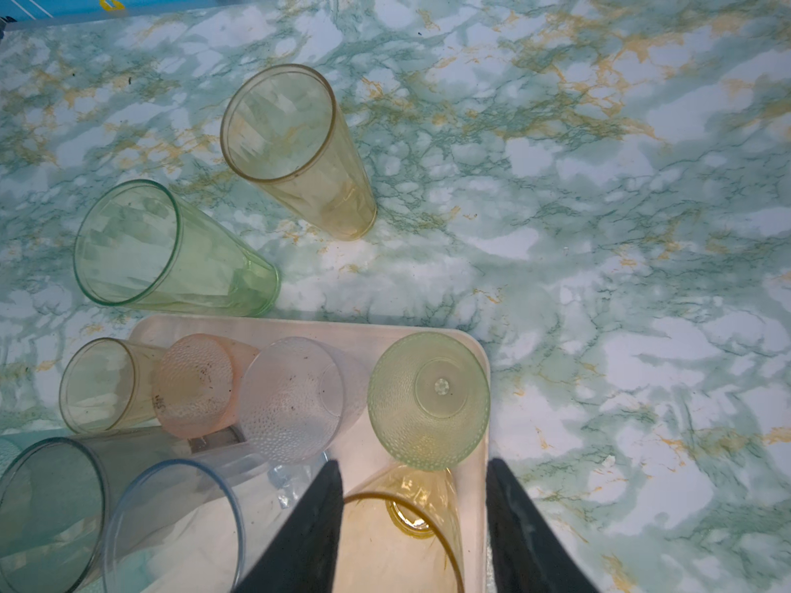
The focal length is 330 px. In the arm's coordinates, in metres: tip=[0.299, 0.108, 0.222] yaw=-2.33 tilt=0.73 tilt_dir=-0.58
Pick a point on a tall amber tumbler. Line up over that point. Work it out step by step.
Tall amber tumbler: pixel (404, 534)
Where the gripper would land: (437, 424)
Offset right in the image ≈ -0.039 m
Offset up in the image ≈ -0.094 m
Image right, in the arm's axes = (cos(yaw), sin(yaw)) = (cos(-2.33), sin(-2.33)) = (-0.688, -0.725)
Image up, in the arm's axes = (-sin(yaw), cos(yaw)) = (0.725, -0.688)
Move = offset right × image right + offset up × image up = -0.039 × (-0.688, -0.725) + (-0.094) × (0.725, -0.688) = (-0.041, 0.093) m
New position = tip + move = (0.299, 0.108) + (-0.041, 0.093) = (0.258, 0.201) m
Distance to move = √((-0.041)² + 0.093²) = 0.102 m
Already lined up (within 0.02 m)? 0.102 ≥ 0.02, so no
